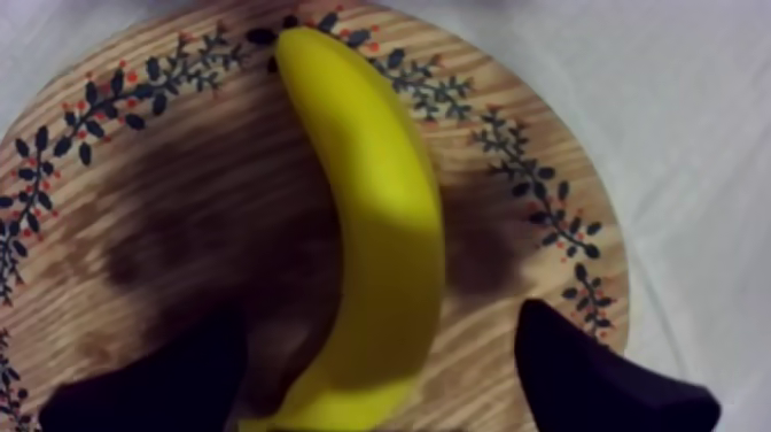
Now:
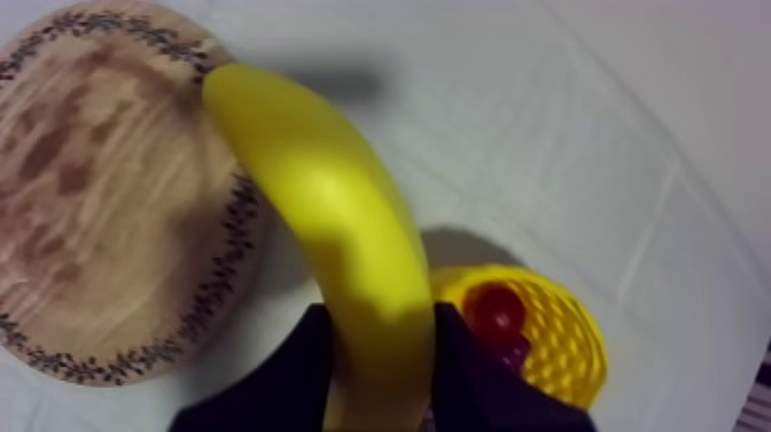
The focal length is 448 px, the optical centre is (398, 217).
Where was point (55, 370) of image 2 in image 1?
out of view
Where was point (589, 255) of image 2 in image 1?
out of view
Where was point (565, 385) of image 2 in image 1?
out of view
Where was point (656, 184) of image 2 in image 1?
out of view
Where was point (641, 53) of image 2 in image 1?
out of view
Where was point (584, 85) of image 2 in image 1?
out of view
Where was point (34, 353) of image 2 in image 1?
out of view
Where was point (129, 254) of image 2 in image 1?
out of view
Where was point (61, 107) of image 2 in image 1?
[272, 245]
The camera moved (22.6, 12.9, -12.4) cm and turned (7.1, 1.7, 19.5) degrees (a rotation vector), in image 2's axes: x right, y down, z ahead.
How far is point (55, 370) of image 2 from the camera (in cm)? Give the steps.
In image 1: out of view, so can't triangulate
Estimated depth ≈ 26.6 cm
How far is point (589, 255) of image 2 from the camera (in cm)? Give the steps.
In image 1: out of view, so can't triangulate
Estimated depth ≈ 41.7 cm
